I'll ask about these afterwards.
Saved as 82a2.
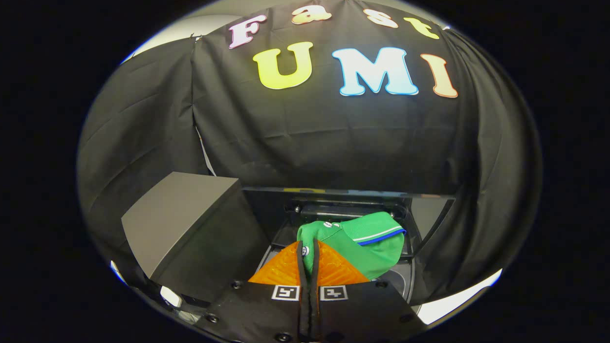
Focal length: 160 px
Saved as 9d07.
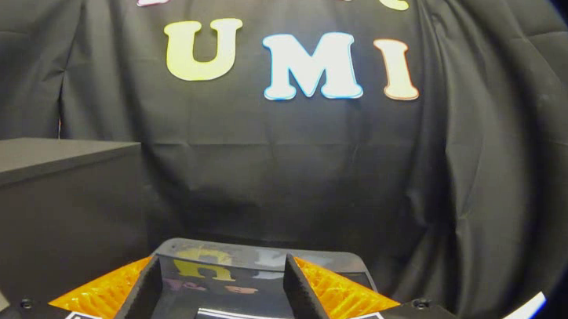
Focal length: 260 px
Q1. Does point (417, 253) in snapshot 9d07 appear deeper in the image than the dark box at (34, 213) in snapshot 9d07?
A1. Yes

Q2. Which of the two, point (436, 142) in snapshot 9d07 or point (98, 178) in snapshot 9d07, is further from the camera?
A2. I think point (436, 142) in snapshot 9d07.

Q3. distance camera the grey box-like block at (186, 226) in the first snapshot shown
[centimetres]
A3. Somewhere near 20.3 cm.

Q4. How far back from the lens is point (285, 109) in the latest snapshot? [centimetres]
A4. Somewhere near 90.5 cm.

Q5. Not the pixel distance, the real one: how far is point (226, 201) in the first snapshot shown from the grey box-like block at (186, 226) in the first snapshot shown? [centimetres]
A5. roughly 10.4 cm

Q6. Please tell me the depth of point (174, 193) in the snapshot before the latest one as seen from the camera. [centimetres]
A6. 31.1 cm or so.

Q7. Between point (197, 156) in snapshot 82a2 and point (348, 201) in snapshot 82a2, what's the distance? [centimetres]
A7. Just about 100.2 cm.

